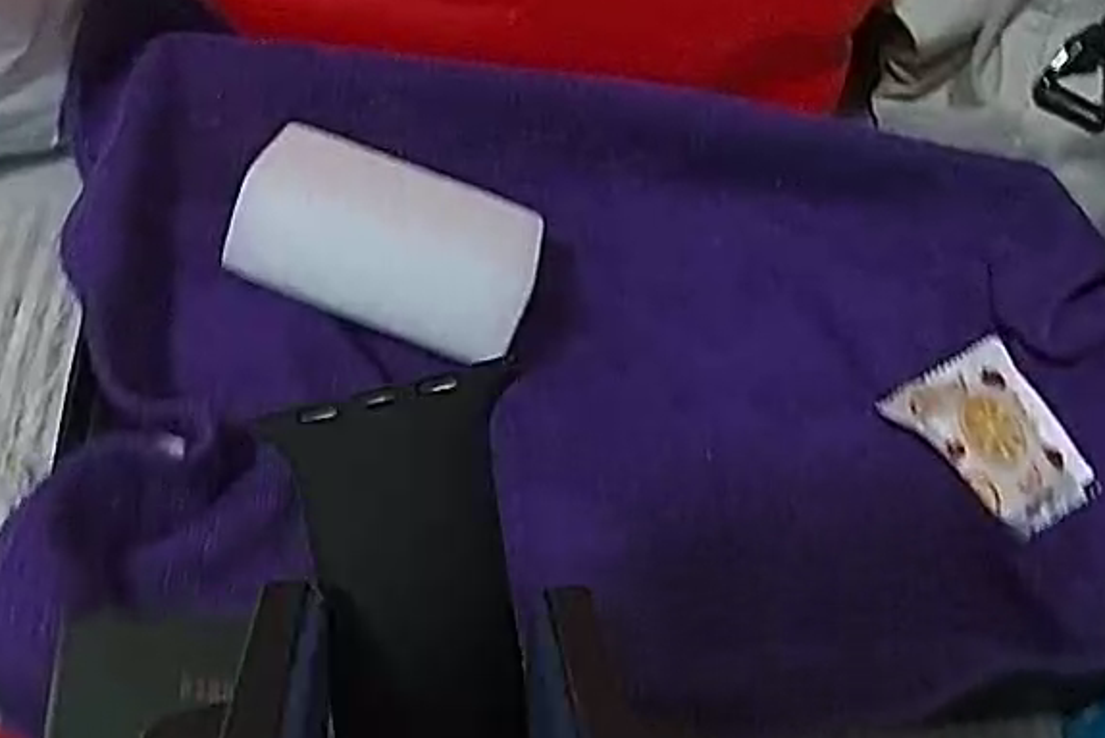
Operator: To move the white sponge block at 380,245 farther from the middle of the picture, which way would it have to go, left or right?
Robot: left
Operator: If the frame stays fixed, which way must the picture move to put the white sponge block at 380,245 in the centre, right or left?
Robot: right
